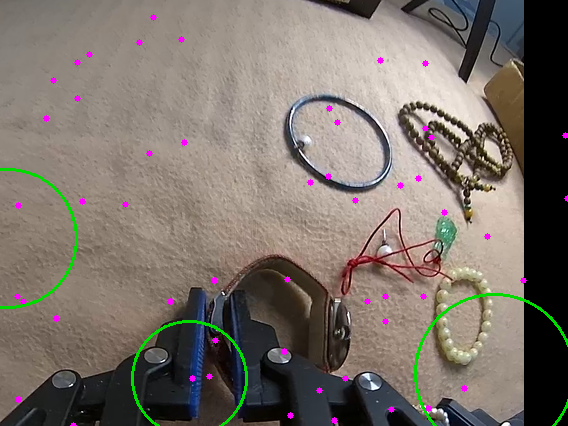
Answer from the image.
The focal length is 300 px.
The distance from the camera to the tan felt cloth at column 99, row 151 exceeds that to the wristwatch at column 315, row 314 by 2 cm.
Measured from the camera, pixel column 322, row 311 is 11 cm away.
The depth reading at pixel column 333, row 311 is 11 cm.
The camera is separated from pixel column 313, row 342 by 11 cm.
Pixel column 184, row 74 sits 17 cm from the camera.
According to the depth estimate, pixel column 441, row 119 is 21 cm from the camera.
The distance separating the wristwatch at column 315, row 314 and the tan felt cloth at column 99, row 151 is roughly 13 cm.
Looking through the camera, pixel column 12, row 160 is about 12 cm away.
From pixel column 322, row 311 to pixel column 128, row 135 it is 13 cm.
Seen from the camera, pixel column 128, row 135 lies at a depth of 14 cm.
